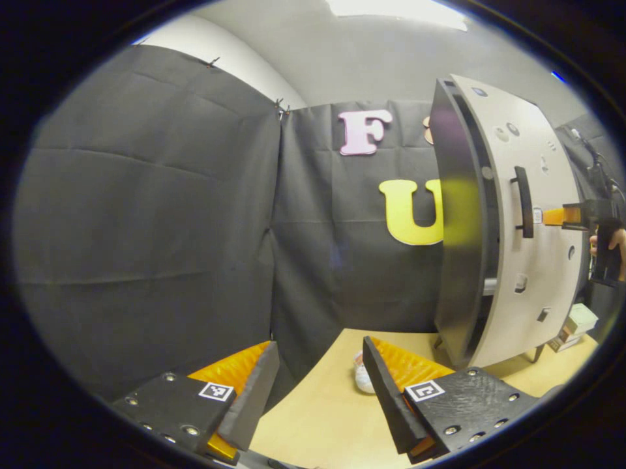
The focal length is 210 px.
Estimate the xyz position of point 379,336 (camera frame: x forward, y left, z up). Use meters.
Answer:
(0.788, -0.293, -0.514)

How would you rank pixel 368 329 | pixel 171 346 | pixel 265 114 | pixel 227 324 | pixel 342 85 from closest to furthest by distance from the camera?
pixel 171 346 → pixel 227 324 → pixel 368 329 → pixel 265 114 → pixel 342 85

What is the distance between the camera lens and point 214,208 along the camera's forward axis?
0.720 m

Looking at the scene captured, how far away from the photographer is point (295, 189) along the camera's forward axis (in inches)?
40.56

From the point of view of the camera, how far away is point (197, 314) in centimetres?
58.9

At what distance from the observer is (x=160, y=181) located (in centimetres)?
51.2

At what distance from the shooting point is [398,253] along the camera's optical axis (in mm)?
826

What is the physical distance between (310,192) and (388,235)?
44.4cm

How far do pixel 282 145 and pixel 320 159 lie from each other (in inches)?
11.29

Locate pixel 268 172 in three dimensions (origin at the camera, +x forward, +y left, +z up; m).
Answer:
(1.031, 0.232, 0.366)

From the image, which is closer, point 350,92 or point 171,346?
point 171,346

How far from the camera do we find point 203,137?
2.146 ft

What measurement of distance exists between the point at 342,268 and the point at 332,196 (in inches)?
15.06

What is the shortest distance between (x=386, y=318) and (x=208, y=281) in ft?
2.490

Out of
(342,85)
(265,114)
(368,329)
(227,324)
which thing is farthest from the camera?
(342,85)

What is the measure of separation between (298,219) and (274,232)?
0.153 metres

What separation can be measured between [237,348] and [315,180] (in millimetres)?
960

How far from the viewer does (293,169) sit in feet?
3.472

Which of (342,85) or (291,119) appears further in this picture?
(342,85)

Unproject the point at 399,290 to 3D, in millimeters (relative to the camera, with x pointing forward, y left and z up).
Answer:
(811, -370, -276)

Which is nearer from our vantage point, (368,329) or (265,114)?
(368,329)

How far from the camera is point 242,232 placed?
0.845 metres

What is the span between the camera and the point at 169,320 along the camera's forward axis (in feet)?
1.597
